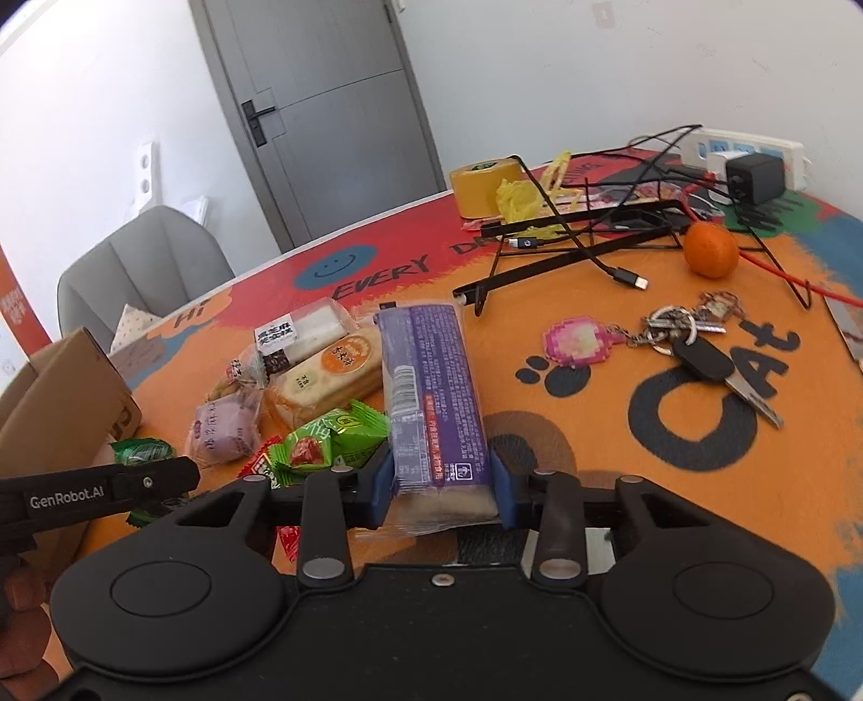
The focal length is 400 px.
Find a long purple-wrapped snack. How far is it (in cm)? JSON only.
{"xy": [436, 429], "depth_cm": 13.7}
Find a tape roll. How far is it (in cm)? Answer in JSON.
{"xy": [478, 181], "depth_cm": 39.1}
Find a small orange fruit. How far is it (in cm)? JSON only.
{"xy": [711, 252], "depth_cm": 22.4}
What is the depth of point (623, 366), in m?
0.201
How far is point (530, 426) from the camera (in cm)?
18.9
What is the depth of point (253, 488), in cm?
8.3
